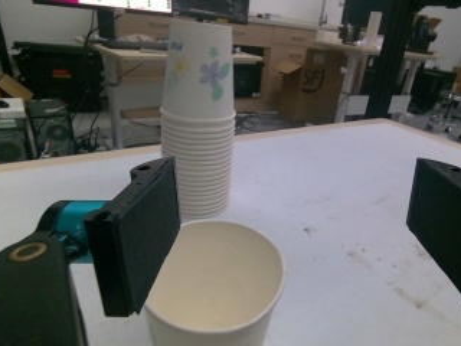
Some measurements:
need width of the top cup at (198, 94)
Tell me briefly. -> Just about 2.3 inches.
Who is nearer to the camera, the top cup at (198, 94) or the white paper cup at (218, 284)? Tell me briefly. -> Should be the white paper cup.
